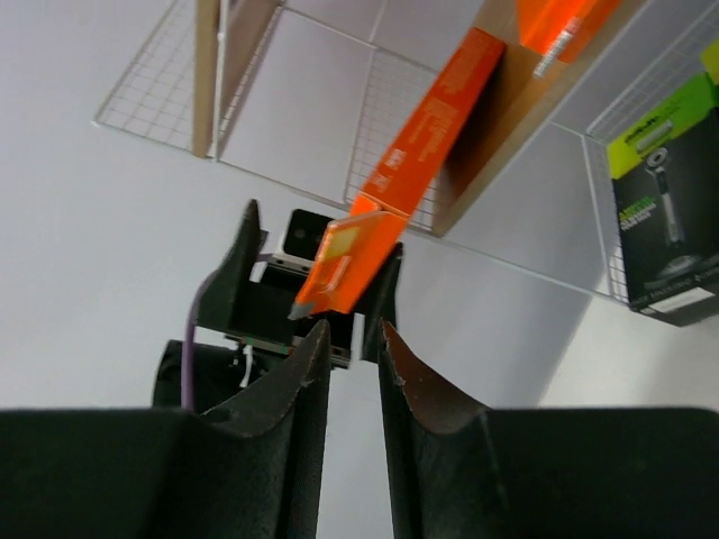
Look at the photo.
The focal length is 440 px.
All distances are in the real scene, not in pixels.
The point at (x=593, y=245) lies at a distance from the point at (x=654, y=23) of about 22.6 cm.
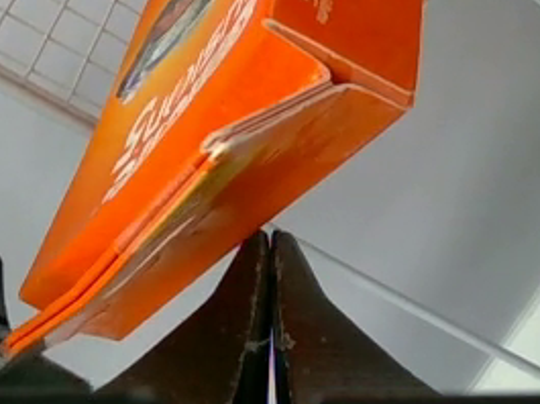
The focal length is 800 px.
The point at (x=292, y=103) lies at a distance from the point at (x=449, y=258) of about 37.5 cm.
